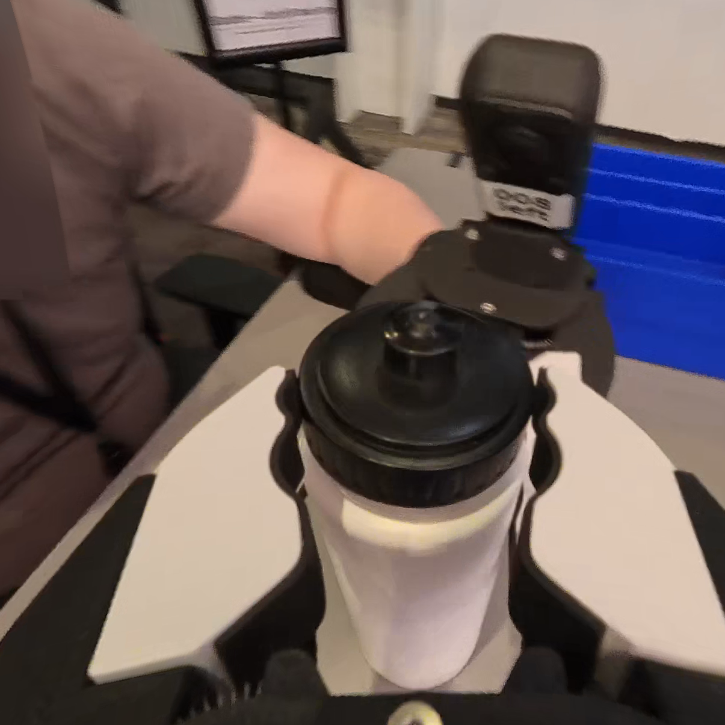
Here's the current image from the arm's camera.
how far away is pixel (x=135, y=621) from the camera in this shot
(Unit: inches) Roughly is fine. 3
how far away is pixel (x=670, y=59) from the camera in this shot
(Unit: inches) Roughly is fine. 88
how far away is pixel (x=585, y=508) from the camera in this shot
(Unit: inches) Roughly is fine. 3
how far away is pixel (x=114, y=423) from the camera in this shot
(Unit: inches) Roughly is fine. 18
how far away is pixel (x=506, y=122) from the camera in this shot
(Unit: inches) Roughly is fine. 6
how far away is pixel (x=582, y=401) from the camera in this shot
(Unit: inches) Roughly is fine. 4
